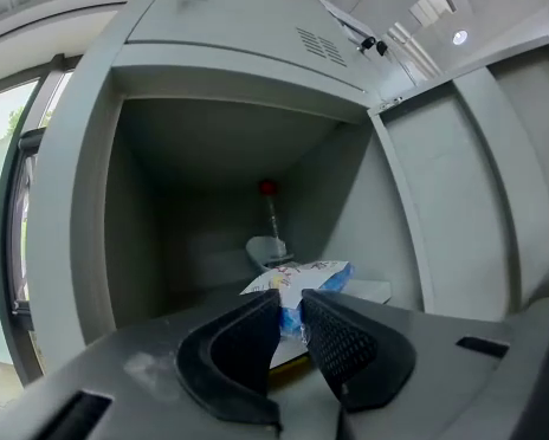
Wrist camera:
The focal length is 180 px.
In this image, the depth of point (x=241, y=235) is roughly 473 millimeters.
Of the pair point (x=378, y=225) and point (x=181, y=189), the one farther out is point (x=181, y=189).
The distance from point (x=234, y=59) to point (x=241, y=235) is 406 millimeters.
